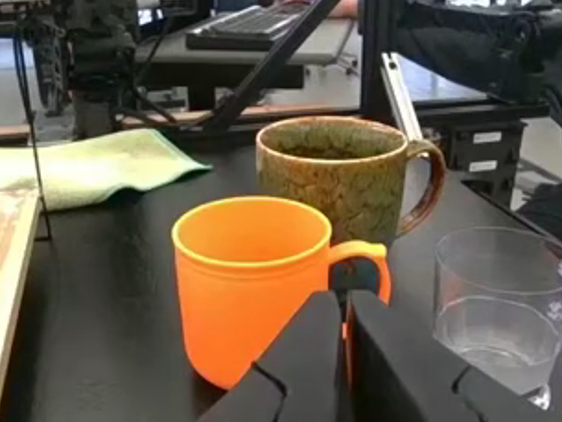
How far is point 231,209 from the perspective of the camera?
13.92 inches

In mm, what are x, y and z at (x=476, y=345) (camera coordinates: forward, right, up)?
(308, 102, -70)

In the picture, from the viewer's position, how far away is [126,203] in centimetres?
56.5

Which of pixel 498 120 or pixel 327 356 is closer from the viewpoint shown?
pixel 327 356

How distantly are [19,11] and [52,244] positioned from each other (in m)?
0.21

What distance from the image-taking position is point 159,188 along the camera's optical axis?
1.955ft

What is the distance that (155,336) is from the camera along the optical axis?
37.9 cm

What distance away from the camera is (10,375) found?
0.35m

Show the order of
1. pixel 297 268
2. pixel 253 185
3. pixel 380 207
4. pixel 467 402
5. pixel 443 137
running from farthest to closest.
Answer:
pixel 443 137, pixel 253 185, pixel 380 207, pixel 297 268, pixel 467 402

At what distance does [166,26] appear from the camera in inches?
36.11

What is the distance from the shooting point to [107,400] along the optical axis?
0.33 metres

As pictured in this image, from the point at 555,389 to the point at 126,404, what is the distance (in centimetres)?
23.9

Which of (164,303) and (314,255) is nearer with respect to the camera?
(314,255)

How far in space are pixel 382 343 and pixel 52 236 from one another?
470mm

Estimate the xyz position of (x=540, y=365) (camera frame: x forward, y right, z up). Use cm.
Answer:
(30.6, 13.5, -8.0)

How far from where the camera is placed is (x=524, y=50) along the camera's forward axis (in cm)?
77.3

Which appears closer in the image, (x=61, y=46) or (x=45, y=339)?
(x=45, y=339)

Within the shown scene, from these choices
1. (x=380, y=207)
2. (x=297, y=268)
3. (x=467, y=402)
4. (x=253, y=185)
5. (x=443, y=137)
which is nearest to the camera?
(x=467, y=402)

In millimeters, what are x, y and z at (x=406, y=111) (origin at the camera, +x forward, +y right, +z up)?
(693, 146, 115)

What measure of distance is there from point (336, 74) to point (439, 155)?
21.72 inches

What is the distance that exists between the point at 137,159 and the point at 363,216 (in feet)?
1.10

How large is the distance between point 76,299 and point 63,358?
6.5 cm

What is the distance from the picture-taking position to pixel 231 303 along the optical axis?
0.29 meters
